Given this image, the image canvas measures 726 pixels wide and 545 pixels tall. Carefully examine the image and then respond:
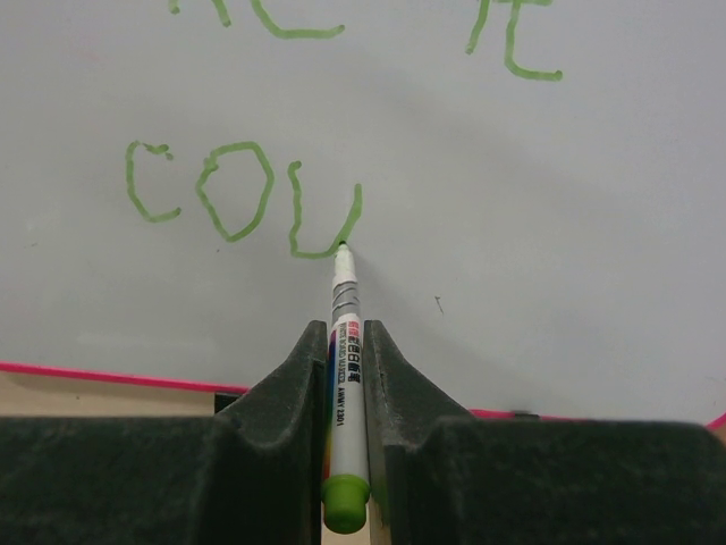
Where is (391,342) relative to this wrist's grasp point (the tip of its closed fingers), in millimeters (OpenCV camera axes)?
(12, -1, -26)

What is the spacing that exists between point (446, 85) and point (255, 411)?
0.494 feet

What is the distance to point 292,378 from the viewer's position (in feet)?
0.317

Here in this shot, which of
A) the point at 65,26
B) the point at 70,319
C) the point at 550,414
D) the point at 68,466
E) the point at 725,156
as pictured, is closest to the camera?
the point at 68,466

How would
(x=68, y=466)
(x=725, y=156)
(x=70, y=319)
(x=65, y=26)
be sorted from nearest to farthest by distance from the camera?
(x=68, y=466), (x=65, y=26), (x=725, y=156), (x=70, y=319)

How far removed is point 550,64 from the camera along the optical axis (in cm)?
18.4

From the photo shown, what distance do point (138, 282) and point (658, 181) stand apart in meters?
0.231

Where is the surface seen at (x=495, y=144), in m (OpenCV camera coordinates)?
(0.053, -0.051, 0.199)

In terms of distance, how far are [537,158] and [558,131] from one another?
1.3 centimetres

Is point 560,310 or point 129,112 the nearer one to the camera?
point 129,112

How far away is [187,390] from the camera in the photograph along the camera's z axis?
0.838 ft

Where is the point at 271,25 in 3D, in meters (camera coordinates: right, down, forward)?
(-0.032, -0.087, 0.174)

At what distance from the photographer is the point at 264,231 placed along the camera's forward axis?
0.700 feet

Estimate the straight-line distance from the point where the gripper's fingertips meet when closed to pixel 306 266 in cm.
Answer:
7.9

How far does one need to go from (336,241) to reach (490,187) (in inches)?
2.73

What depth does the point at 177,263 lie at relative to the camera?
0.720 feet

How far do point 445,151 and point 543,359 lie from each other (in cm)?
12.4

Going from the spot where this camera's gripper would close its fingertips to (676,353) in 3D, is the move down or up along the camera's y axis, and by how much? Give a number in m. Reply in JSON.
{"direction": "down", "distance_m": 0.024}

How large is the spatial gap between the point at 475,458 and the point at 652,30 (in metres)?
0.200

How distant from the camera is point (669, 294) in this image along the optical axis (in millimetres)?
238

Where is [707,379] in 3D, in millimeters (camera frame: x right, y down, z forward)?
(185, 58, 266)

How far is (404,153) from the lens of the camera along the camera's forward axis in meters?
0.199

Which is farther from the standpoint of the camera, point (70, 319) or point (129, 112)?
point (70, 319)

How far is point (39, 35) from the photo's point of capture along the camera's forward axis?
6.79 inches

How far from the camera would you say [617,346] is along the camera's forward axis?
0.829 feet

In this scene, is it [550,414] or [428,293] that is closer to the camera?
[428,293]

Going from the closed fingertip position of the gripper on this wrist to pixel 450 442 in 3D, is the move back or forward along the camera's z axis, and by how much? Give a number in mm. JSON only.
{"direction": "back", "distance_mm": 109}
